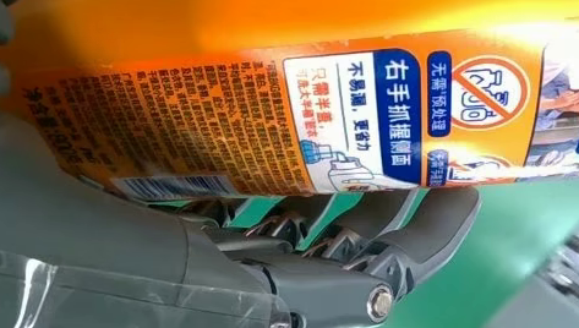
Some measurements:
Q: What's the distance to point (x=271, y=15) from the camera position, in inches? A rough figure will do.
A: 4 in, roughly.
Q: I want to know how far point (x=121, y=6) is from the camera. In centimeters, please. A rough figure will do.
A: About 12 cm.
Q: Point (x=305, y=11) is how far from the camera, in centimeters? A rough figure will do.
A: Roughly 11 cm.
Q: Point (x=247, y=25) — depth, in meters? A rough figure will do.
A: Somewhere near 0.11 m.
